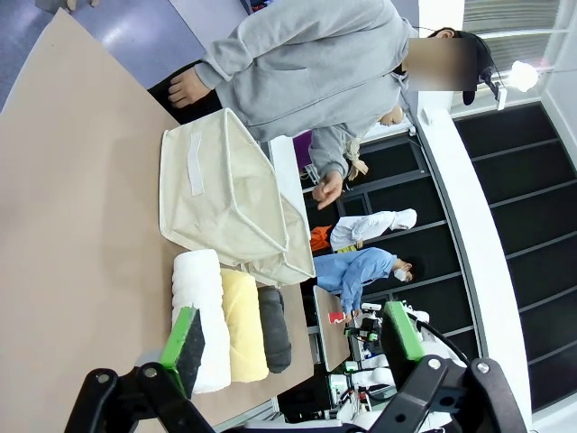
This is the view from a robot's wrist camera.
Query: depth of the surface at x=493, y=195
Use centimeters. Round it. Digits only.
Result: 340
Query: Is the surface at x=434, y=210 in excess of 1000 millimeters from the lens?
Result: yes
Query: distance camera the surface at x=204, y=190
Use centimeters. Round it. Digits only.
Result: 50
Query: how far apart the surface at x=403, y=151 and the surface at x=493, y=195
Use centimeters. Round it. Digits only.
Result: 130
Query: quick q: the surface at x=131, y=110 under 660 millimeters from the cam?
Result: yes
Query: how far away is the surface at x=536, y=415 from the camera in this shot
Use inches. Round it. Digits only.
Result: 99
